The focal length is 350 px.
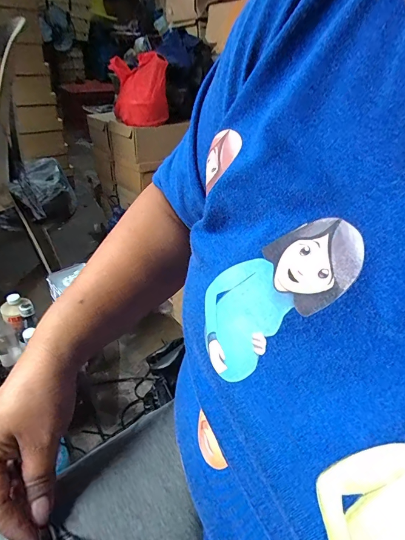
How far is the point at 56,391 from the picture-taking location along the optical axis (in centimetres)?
26.6

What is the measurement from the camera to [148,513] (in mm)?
269

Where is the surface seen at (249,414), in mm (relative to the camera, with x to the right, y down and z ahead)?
(20, 61, 150)

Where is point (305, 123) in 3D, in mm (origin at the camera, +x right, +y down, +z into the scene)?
(51, -72, 174)

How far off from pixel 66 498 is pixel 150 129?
0.97 metres

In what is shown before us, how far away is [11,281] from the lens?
1257 mm

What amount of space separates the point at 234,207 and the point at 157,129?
0.96 metres

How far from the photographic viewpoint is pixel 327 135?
169mm

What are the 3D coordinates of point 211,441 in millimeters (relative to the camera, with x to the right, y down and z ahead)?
(5, 99, 206)

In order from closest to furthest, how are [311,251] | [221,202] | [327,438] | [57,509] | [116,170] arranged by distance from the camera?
1. [327,438]
2. [311,251]
3. [221,202]
4. [57,509]
5. [116,170]

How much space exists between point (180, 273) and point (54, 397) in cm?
15.2

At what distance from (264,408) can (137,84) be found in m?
1.06

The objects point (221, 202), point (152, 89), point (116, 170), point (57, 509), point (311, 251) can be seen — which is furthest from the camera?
point (116, 170)

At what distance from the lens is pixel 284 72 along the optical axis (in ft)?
0.61

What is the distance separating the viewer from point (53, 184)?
1536 mm

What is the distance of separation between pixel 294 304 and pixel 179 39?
47.32 inches

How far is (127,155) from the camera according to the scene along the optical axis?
3.452 feet

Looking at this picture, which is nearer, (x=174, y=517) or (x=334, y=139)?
(x=334, y=139)

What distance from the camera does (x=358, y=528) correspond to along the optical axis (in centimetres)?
11.2

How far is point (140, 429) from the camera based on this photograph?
0.33 m

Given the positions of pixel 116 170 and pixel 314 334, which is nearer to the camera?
pixel 314 334

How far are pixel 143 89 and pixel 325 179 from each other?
976 millimetres
